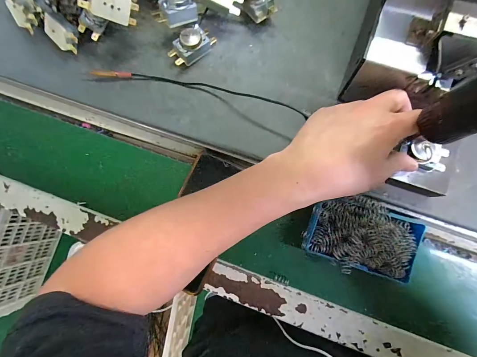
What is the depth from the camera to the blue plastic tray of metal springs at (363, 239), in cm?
29.4
